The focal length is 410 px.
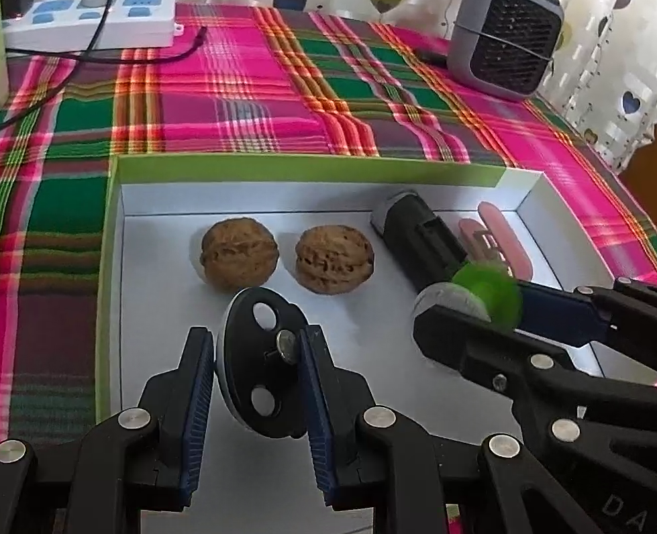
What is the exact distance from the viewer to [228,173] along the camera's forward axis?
16.4cm

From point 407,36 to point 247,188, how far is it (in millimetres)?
377

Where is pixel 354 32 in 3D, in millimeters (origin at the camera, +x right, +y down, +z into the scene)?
(37, -250, 396)

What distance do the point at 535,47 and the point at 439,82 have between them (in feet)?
0.376

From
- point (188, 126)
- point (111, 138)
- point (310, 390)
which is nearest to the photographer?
point (310, 390)

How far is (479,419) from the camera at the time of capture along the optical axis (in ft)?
0.521

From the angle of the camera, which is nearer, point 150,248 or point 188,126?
point 150,248

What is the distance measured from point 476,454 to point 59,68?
1.068 ft

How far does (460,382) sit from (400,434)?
10.0 cm

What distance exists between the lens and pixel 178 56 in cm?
26.7

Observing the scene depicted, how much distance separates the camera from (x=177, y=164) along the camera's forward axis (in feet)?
0.500

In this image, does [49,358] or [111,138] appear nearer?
[49,358]

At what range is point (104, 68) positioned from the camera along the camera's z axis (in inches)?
9.29

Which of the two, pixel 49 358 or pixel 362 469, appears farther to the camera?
pixel 49 358

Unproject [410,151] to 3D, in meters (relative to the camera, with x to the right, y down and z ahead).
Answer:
(0.055, -0.074, 0.261)

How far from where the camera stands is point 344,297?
176 millimetres

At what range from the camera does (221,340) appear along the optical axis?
10.9cm

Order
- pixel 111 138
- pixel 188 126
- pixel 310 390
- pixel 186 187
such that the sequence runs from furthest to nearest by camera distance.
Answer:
pixel 188 126
pixel 111 138
pixel 186 187
pixel 310 390

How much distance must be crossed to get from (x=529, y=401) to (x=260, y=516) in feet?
0.286

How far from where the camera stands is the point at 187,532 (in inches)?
4.10

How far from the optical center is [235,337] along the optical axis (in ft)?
0.363

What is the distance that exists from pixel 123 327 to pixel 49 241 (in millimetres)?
56

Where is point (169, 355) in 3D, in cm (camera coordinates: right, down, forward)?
(-5.6, 3.3, 13.7)
